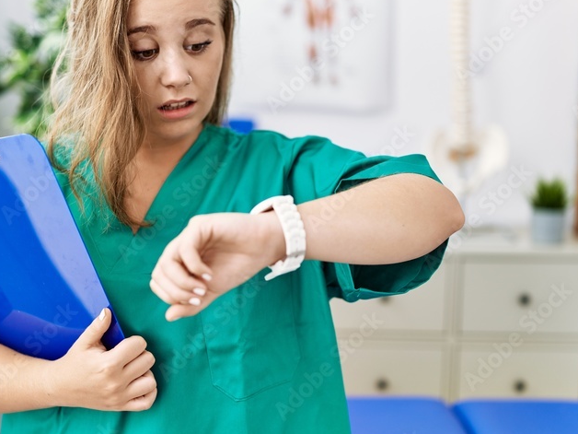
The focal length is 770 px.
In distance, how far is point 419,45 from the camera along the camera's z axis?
267 centimetres

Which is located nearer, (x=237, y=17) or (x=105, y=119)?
(x=105, y=119)

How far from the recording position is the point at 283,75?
8.74ft

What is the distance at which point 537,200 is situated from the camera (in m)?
2.51

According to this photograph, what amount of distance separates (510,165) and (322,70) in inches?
29.0

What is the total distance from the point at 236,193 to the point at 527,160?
6.68 feet

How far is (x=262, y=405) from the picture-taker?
89 centimetres

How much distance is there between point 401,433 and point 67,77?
96cm

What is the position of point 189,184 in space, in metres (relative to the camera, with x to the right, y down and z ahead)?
(-0.12, -0.04, 0.92)

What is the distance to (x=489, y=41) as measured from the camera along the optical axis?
8.75ft

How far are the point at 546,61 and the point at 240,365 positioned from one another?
216 cm

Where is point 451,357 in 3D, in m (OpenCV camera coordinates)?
(0.51, 0.45, 2.48)

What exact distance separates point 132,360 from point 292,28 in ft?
6.50

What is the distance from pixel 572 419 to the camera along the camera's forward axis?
156cm

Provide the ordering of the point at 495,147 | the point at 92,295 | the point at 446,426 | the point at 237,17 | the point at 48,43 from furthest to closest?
the point at 495,147 → the point at 48,43 → the point at 446,426 → the point at 237,17 → the point at 92,295

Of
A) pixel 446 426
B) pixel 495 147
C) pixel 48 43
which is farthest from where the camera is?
pixel 495 147

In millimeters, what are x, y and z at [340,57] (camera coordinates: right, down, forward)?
(175, -547, 2659)

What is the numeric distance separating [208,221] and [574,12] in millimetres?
2340

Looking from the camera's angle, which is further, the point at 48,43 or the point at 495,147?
the point at 495,147

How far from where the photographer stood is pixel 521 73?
2.70 metres

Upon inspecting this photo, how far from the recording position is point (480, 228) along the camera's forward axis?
2628 mm

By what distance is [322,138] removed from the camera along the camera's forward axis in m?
0.95

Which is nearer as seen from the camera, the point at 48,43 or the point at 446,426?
the point at 446,426
